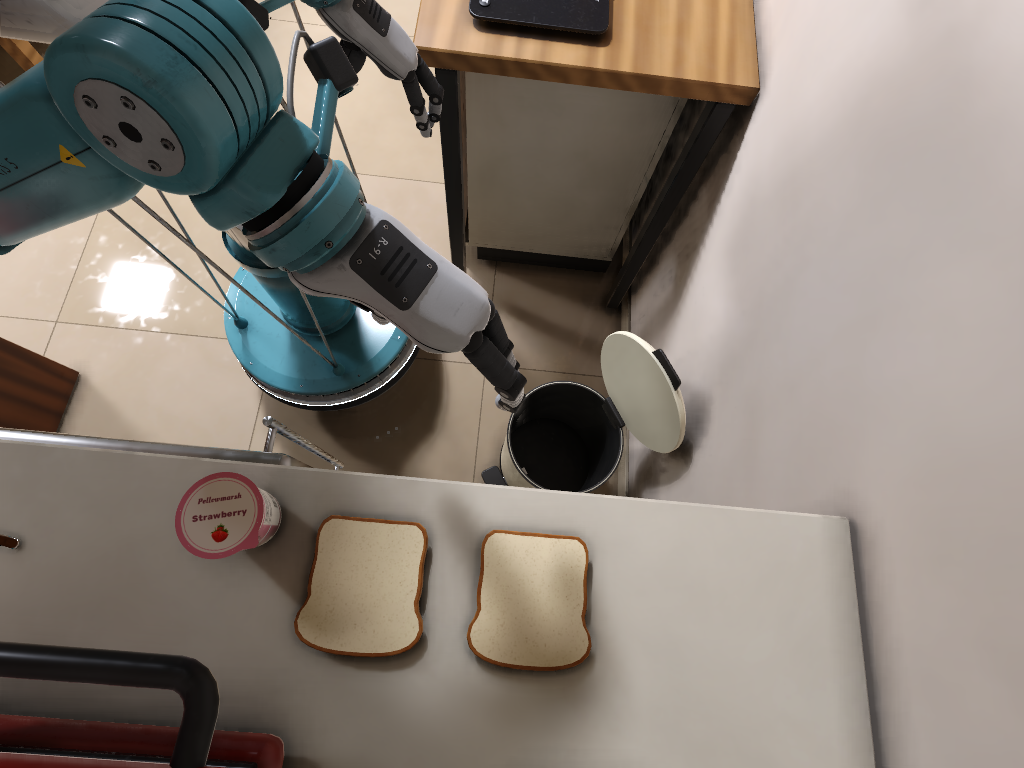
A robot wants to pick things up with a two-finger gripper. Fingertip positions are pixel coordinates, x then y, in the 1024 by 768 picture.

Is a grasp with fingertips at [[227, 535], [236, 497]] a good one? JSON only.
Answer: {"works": false, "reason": "too_narrow"}

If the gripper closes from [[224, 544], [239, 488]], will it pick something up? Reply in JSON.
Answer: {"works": false, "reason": "too_narrow"}

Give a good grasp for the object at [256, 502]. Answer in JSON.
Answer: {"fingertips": [[220, 571], [249, 465]]}

